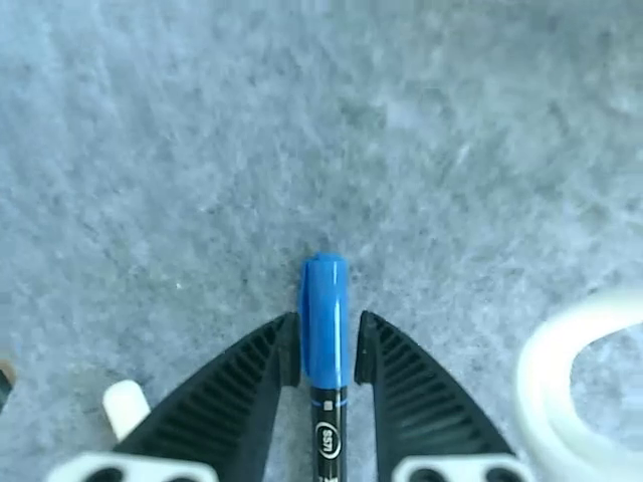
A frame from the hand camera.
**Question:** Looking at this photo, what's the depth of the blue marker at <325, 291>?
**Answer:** about 12.8 centimeters

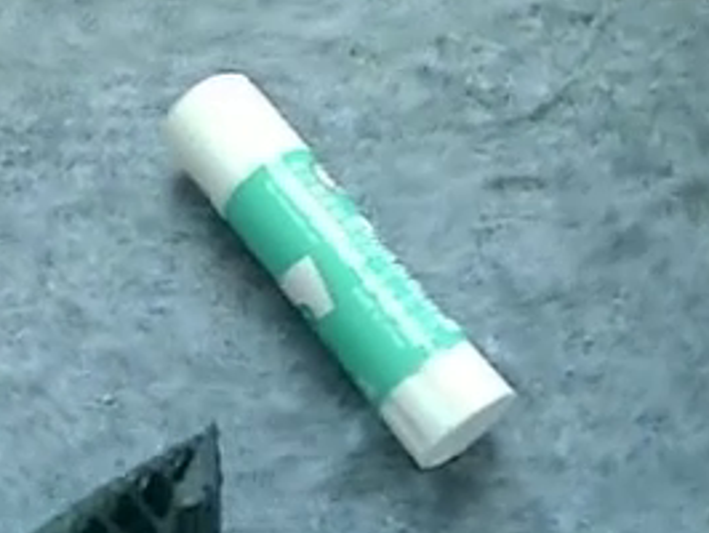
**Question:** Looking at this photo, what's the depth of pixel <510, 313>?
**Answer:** about 22.1 centimeters

